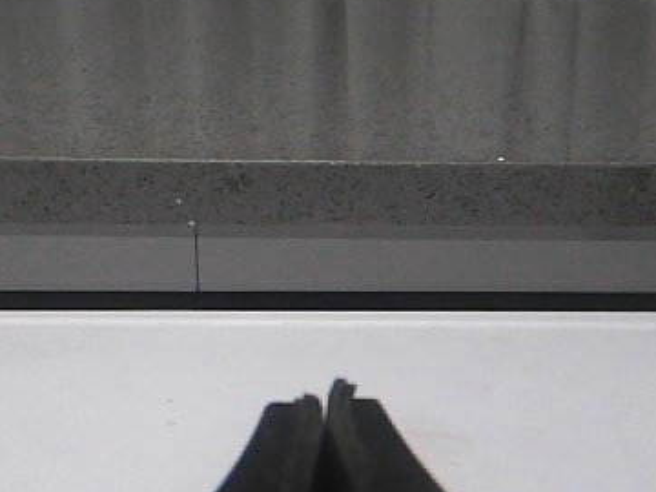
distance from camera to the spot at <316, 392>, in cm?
Roughly 46.3 centimetres.
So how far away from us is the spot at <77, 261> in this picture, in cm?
Roughly 53.2 centimetres.
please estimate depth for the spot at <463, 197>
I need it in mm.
Roughly 508 millimetres.
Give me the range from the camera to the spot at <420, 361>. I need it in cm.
Roughly 49.2 centimetres.
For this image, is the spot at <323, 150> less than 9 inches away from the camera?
No.
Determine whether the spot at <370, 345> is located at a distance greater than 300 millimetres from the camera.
Yes.
